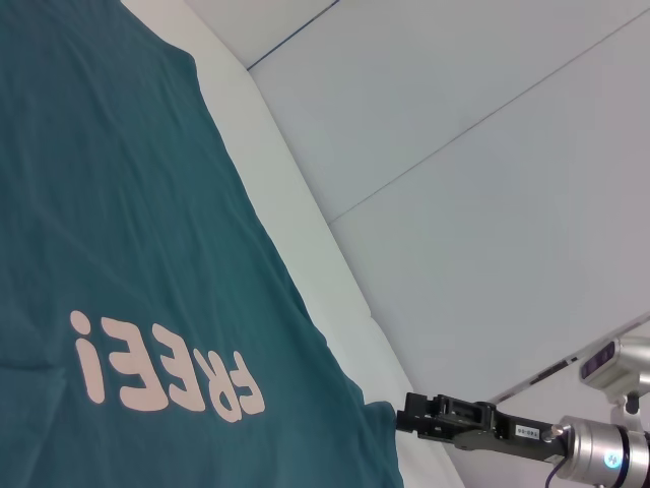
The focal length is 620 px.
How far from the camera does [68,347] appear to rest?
0.965ft

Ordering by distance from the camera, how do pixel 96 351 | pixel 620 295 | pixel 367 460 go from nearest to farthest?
pixel 96 351 → pixel 367 460 → pixel 620 295

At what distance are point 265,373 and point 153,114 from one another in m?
0.275

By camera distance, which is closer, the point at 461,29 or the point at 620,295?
the point at 620,295

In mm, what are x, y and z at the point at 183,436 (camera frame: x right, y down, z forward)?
(-73, 101, 335)

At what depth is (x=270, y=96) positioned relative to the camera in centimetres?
120.7

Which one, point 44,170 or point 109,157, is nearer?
point 44,170

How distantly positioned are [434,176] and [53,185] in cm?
75.0

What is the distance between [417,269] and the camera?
3.236ft

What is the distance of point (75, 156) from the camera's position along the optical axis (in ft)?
1.333

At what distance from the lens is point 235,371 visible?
431 mm

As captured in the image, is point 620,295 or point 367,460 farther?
point 620,295

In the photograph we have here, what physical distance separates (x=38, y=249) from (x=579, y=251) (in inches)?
30.37

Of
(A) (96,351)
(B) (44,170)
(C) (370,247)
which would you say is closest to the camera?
(A) (96,351)

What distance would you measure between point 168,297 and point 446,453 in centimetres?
58.5

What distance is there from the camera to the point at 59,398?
252 mm

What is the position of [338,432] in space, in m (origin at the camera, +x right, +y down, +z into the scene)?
(0.017, 0.153, 0.517)

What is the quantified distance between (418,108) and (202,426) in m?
0.824

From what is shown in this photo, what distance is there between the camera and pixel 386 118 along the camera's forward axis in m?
1.089

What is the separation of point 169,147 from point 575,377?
615mm

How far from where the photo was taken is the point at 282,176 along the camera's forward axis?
96.3 centimetres

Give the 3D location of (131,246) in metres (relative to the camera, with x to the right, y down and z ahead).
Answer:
(-0.121, -0.001, 0.401)

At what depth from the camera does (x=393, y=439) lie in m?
0.594
